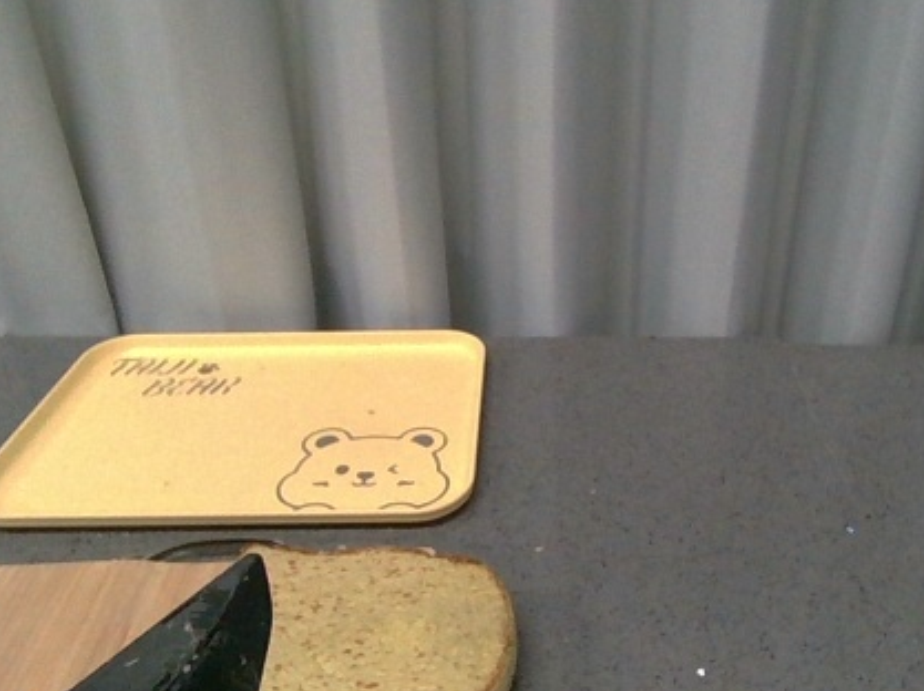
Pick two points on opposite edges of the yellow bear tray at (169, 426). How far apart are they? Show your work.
Actual size ≈ 31.8 cm
Edges: (15, 433), (478, 425)
Apparent size = √((478 - 15)² + (433 - 425)²) = 463 px
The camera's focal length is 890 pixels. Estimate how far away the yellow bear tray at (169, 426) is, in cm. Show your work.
Depth = focal length × actual size / apparent size = 890 × 31.8 / 463 = 61.1 cm
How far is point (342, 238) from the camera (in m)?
0.700
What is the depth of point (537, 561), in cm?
49.6
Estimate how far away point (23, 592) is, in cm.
46.0
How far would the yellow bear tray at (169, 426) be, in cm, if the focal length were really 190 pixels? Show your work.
Depth = focal length × actual size / apparent size = 190 × 31.8 / 463 = 13.0 cm
